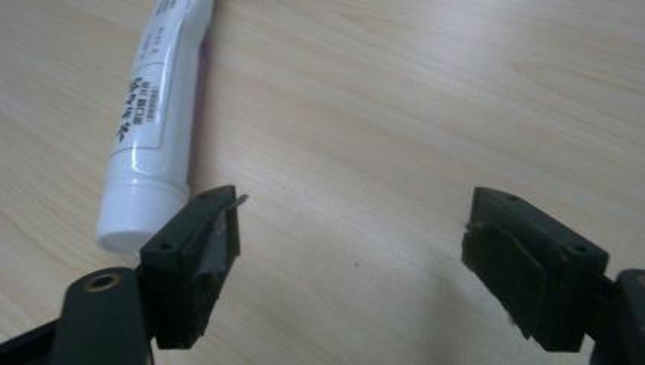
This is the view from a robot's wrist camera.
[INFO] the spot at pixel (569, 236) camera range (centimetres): 6.7
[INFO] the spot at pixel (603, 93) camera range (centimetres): 15.5
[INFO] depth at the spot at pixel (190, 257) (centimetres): 6.7
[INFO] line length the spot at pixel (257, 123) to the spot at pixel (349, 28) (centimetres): 8.1
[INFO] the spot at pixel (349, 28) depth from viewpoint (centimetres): 18.9
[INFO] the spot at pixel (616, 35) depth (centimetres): 17.1
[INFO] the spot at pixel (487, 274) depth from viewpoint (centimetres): 8.2
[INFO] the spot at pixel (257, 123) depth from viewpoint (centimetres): 16.2
